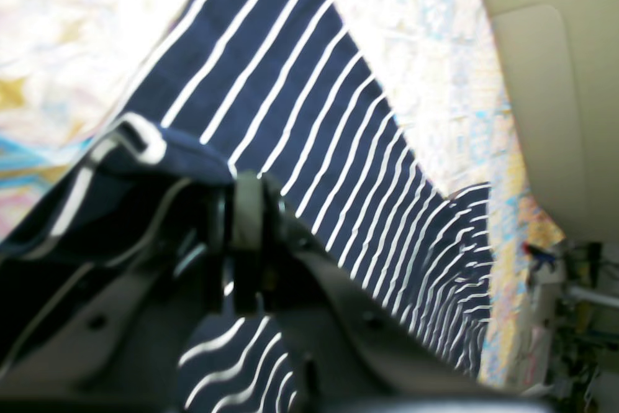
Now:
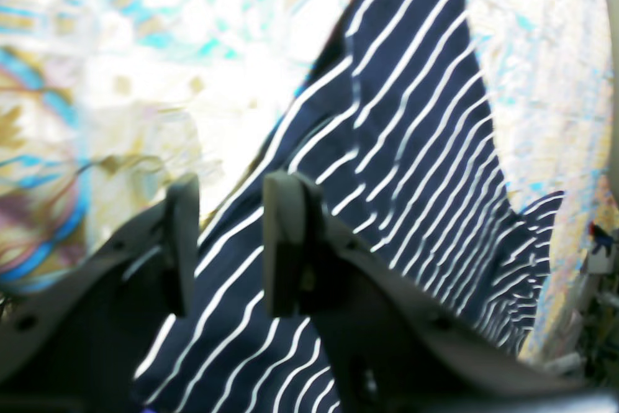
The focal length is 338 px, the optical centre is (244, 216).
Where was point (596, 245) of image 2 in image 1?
[537, 263]
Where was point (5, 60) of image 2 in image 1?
out of view
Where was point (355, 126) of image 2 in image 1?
hidden
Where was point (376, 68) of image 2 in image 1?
hidden
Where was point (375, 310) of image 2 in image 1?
on the gripper
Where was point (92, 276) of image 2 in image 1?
on the gripper
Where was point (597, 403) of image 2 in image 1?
on the gripper
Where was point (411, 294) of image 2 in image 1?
on the gripper
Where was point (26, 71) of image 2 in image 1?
out of view
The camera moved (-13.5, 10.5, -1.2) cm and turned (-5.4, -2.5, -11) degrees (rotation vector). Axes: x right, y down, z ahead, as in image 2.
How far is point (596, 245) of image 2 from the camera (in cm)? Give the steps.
Match in image 1: (537, 263)
Lens distortion: too large to triangulate
Depth by eye ≈ 81.9 cm
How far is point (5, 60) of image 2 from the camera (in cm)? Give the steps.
Match in image 1: out of view, so can't triangulate
Depth by eye ≈ 11.8 cm
